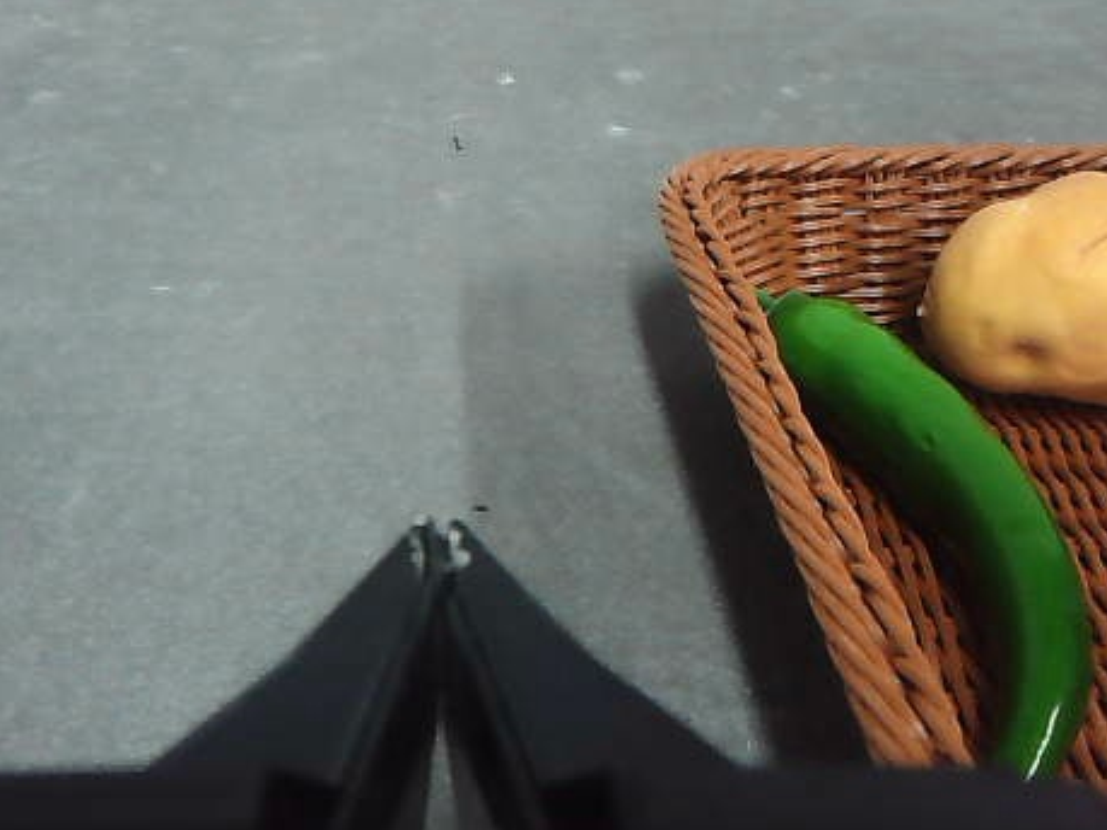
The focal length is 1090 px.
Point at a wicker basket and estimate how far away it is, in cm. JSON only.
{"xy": [845, 220], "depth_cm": 35.2}
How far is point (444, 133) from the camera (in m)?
0.51
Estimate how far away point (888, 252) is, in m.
0.35
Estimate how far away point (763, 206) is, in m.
0.35
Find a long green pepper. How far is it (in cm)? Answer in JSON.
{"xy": [888, 408], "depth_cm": 27.8}
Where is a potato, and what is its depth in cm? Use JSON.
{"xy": [1059, 288], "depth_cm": 29.0}
